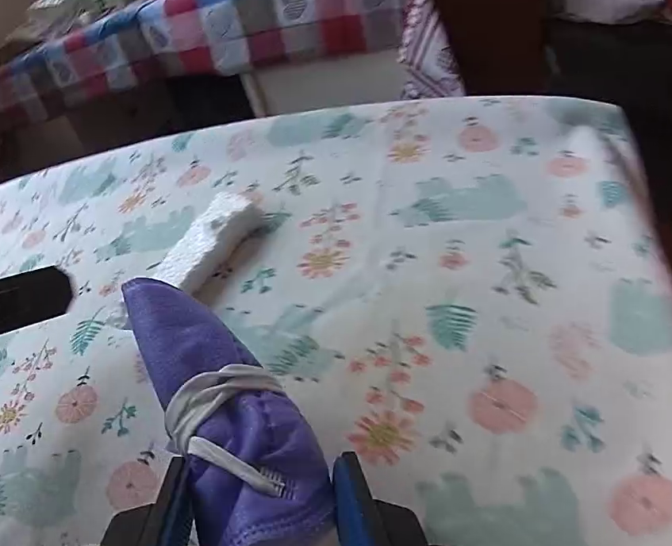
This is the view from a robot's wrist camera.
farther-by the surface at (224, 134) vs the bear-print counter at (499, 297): 135 millimetres.
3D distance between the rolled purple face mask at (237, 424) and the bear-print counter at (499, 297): 127 millimetres.
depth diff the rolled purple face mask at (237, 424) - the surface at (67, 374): -99 millimetres.
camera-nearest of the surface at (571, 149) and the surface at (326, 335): The surface at (326, 335).
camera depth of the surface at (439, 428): 160 millimetres.
